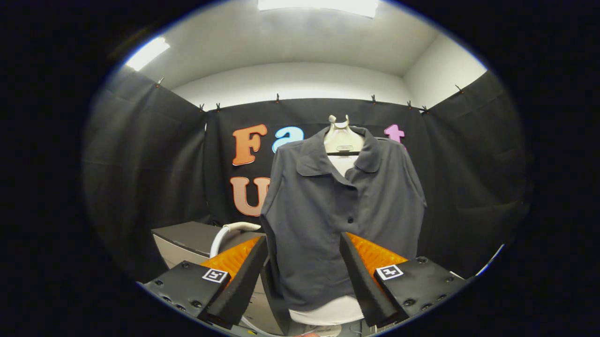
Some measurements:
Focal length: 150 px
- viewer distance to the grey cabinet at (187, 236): 46 centimetres.
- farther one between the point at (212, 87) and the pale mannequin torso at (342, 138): The point at (212, 87).
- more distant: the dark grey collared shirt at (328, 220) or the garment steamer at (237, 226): The garment steamer.
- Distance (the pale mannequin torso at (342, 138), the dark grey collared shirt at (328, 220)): 28 centimetres.
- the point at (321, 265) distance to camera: 36 centimetres.
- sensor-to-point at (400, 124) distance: 110 centimetres.
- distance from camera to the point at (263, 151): 116 centimetres.
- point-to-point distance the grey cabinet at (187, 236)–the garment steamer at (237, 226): 25 centimetres.
